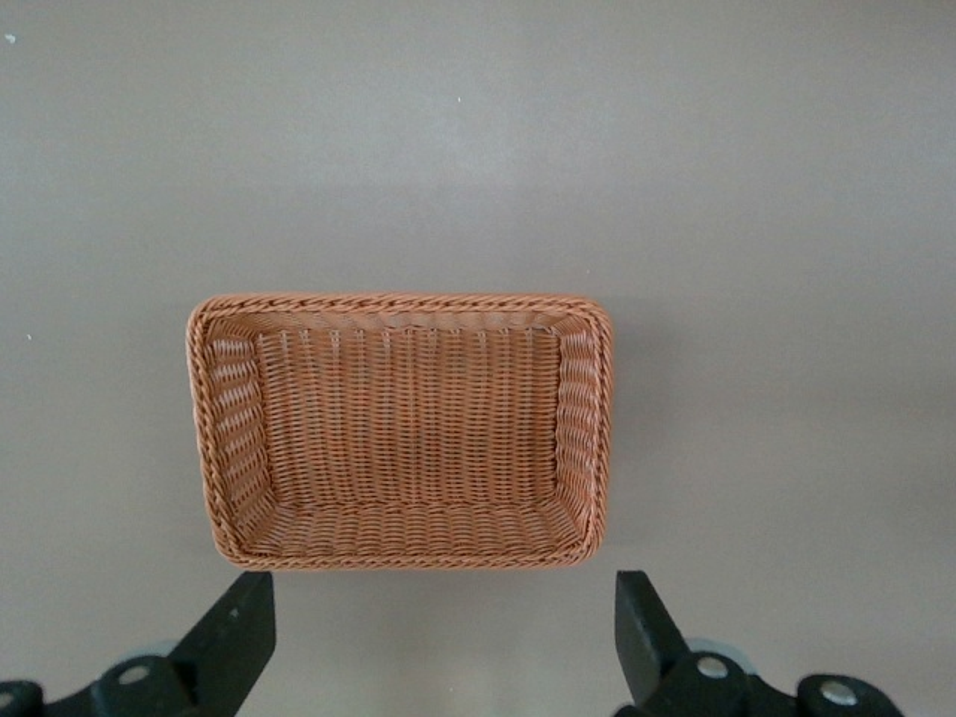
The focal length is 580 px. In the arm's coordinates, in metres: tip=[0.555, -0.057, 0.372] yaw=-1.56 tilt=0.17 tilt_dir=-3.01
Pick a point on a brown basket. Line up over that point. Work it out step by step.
Brown basket: pixel (380, 429)
Going straight down, the gripper lands at: (461, 330)
Offset right in the image: about -0.079 m
Offset up in the image: about -0.094 m
Image right, in the arm's axes = (cos(yaw), sin(yaw)) = (cos(-1.56), sin(-1.56)) = (0.011, -1.000)
Image up, in the arm's axes = (-sin(yaw), cos(yaw)) = (1.000, 0.011)
Move = offset right * image right + offset up * image up = -0.079 * (0.011, -1.000) + (-0.094) * (1.000, 0.011) = (-0.095, 0.078) m
New position = tip + move = (0.555, -0.057) + (-0.095, 0.078) = (0.460, 0.021) m
Length of the move = sqrt((-0.095)^2 + 0.078^2) = 0.123 m
Lined up already (within 0.02 m)? 0.123 >= 0.02, so no
